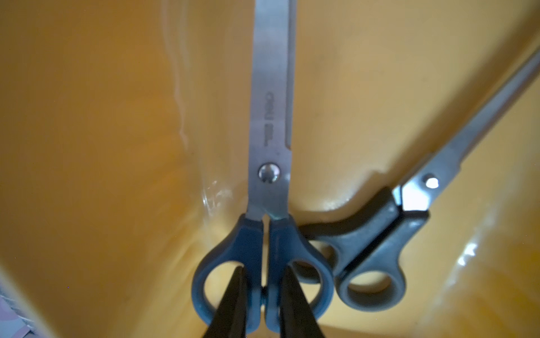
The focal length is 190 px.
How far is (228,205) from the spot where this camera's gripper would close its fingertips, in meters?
0.038

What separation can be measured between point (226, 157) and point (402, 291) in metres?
0.107

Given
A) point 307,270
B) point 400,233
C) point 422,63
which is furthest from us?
point 307,270

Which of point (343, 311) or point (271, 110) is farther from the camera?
point (343, 311)

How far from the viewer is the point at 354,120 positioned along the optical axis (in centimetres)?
7.2

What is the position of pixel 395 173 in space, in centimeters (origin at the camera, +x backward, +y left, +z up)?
(-7.7, -5.3, -0.2)

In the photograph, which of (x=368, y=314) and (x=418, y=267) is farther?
(x=368, y=314)

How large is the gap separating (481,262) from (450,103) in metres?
0.072

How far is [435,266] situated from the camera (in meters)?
0.090

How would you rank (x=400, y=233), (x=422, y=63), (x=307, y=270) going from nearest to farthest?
(x=422, y=63), (x=400, y=233), (x=307, y=270)

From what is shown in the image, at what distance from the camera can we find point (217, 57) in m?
0.072

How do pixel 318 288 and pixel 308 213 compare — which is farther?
pixel 318 288

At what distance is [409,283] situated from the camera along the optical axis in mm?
97

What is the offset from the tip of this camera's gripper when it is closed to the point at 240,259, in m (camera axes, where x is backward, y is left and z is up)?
(0.017, 0.010, 0.015)

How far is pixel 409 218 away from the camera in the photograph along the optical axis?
7.9 cm

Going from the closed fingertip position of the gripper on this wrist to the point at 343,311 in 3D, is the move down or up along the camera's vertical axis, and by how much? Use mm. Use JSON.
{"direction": "down", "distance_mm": 33}

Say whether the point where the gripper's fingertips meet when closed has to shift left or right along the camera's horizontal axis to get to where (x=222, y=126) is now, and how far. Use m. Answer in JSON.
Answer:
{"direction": "left", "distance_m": 0.019}

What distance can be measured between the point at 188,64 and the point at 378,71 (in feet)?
0.228

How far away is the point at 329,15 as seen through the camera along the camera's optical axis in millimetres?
62

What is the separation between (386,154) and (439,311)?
0.312 feet

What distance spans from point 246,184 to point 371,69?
0.067 meters

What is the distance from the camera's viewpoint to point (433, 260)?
89 millimetres

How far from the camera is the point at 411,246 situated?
88 millimetres

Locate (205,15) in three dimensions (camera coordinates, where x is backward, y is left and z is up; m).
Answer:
(-0.066, 0.021, 0.050)

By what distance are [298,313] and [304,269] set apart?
0.144 feet

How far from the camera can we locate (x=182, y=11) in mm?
67

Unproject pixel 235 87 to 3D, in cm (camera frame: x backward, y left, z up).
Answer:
(-7.5, 1.2, 3.0)
